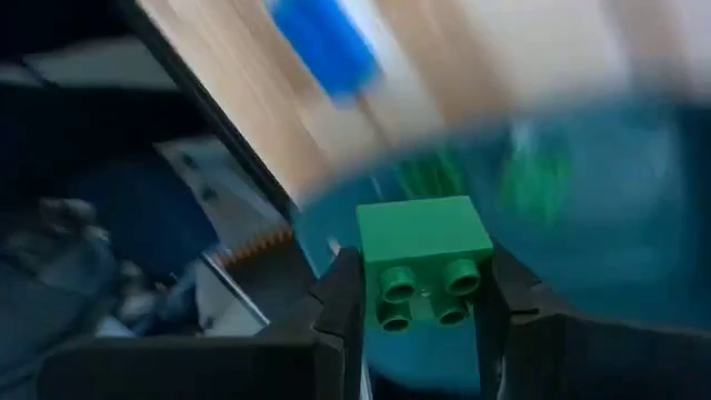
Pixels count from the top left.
Kindly provide the distance between the green block at 423,265 and pixel 529,256. Roughly is fine. Tell me briefly. -> Approximately 17cm.
which of pixel 644,27 and the green block at 423,265 does the camera see from farther away
Answer in a sentence. -> My answer is pixel 644,27.
Depth ordering question: pixel 533,183 in front of pixel 300,117 relative to the camera? -> Yep.
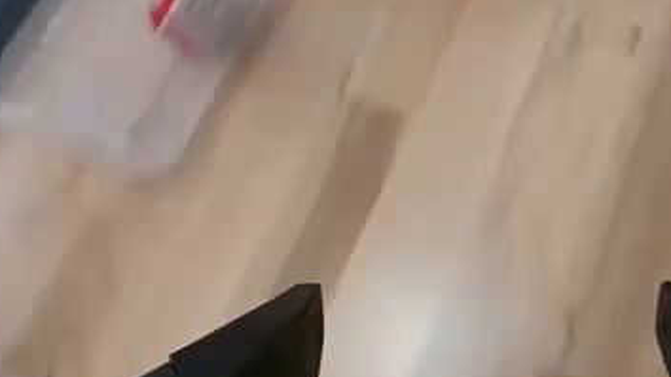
Kindly provide the distance between pixel 124,137 and pixel 46,69. Roughly is fine. Tell me briefly. -> Approximately 7cm.
which of pixel 440,307 and pixel 209,36 does the camera see from farther away
Answer in a sentence. -> My answer is pixel 209,36.
Depth ordering question: pixel 478,366 in front of pixel 46,69 relative to the camera? -> Yep.
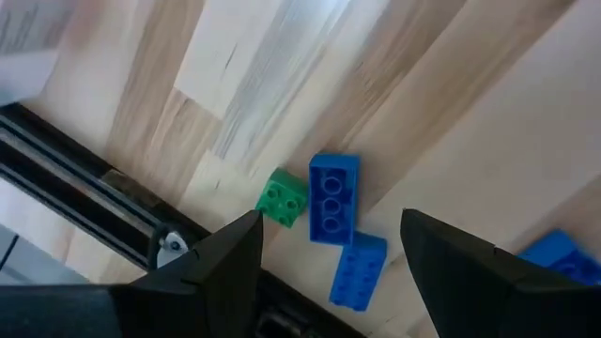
Kindly provide the distance between pixel 534,256 and pixel 265,246. Roughly is fine. Tell me briefly. -> Approximately 21cm.
which of pixel 265,246 and the small green block at 285,196 does the camera see from farther away
Answer in a sentence. -> My answer is pixel 265,246.
Depth ordering question: pixel 231,303 in front of pixel 370,47 relative to the camera? -> Yep.
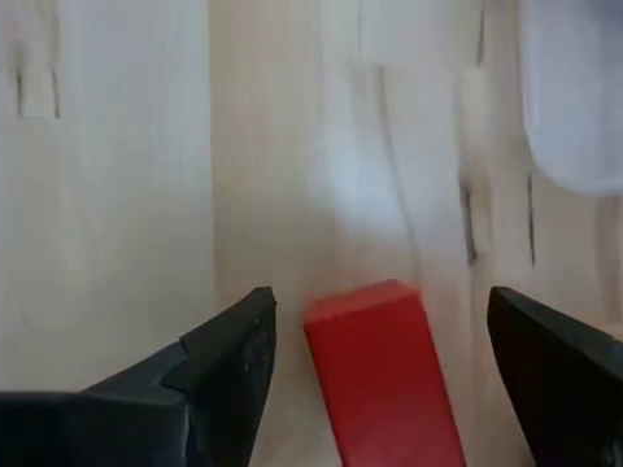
Kindly provide the distance between pixel 618,240 and the red block at 380,378. Roughly is fine. Tell me briefly. -> Approximately 10cm.
which of the red block at 380,378 and pixel 164,131 does the camera see from farther away
Answer in a sentence. -> My answer is pixel 164,131.
